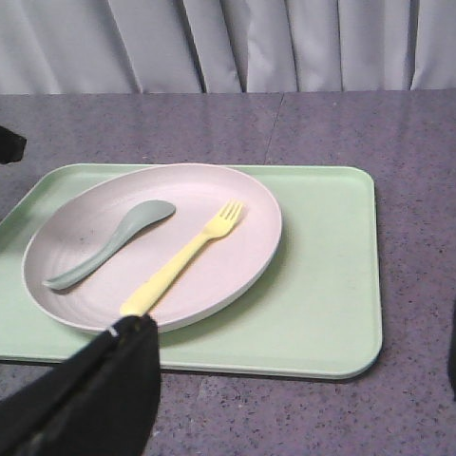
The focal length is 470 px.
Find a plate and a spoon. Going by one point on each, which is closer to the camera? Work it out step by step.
Plate: at (230, 263), depth ≈ 42.4 cm
Spoon: at (147, 213), depth ≈ 46.9 cm
Comparison: 42.4 < 46.9
Answer: plate
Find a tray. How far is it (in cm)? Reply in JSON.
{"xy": [308, 320], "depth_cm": 37.0}
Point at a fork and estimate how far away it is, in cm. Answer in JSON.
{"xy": [221, 223], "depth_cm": 46.3}
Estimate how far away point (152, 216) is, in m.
0.469
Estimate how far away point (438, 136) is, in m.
0.596
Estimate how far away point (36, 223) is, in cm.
49.5
